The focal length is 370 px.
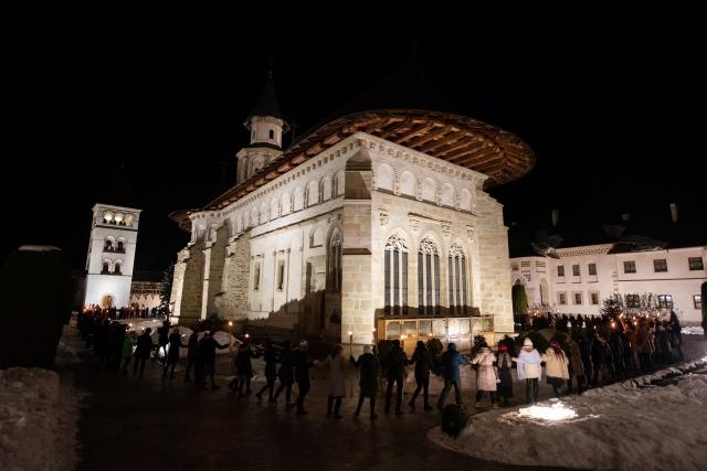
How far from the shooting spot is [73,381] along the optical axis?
33.2 feet

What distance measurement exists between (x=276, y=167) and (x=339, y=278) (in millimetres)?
7014

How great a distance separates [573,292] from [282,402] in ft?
122

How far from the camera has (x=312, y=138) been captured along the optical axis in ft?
52.1

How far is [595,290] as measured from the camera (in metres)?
35.8

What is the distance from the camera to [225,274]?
23.1 m

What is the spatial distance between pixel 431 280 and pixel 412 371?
6.05 metres

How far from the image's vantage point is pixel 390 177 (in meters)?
16.2

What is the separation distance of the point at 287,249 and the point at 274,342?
4.76 metres

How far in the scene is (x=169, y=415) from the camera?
707cm

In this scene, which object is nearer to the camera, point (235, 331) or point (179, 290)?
point (235, 331)

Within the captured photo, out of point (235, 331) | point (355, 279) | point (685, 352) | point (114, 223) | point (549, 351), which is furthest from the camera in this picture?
point (114, 223)

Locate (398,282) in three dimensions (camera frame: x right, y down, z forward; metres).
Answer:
(1.91, 2.03, 15.89)

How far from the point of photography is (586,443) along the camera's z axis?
17.3 ft

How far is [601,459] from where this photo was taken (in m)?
4.98

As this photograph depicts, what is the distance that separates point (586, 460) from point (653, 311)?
32617 millimetres

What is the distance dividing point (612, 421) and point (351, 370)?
757 cm

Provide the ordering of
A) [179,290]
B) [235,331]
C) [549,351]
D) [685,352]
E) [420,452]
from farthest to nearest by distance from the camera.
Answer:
1. [179,290]
2. [235,331]
3. [685,352]
4. [549,351]
5. [420,452]

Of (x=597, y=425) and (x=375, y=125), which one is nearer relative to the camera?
(x=597, y=425)

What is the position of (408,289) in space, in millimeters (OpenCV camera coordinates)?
(2350, 2326, 15992)

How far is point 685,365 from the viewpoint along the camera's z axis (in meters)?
12.8

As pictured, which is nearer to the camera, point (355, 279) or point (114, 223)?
point (355, 279)

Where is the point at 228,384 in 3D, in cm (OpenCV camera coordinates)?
(-337, 401, 1000)
